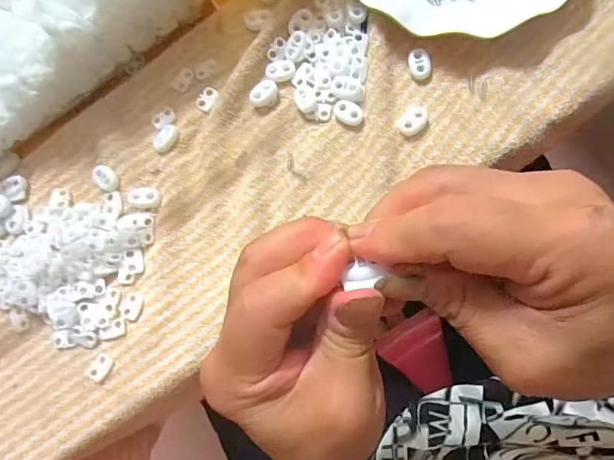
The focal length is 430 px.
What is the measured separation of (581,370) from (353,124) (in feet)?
0.733

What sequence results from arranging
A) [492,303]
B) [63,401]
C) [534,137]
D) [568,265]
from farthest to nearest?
[63,401], [534,137], [492,303], [568,265]

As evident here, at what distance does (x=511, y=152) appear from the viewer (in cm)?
28.8

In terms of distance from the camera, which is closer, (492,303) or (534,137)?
(492,303)

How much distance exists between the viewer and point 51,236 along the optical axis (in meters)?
0.330

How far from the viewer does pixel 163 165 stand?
33.0 centimetres

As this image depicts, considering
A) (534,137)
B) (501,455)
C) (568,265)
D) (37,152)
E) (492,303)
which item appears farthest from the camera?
(37,152)

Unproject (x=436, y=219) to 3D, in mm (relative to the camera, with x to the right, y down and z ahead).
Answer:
(39, -3, 126)

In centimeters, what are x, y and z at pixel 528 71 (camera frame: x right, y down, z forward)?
(15.6, -11.1, 29.1)

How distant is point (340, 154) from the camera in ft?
1.007

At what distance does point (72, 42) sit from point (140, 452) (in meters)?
0.341

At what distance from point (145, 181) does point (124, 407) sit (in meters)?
0.162

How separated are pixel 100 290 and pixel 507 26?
0.337m

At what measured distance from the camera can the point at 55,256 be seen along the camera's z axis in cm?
32.2

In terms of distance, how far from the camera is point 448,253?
125 mm

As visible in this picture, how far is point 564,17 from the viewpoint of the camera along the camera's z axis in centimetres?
29.3

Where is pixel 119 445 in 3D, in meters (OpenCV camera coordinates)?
(-0.159, 0.185, 0.379)

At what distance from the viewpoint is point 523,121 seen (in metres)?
0.285

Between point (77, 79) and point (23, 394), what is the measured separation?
0.758 feet

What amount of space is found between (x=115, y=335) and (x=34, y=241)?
0.095 m

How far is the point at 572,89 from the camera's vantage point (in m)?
0.284

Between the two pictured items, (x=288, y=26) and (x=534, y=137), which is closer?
(x=534, y=137)

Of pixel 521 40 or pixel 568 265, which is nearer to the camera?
pixel 568 265
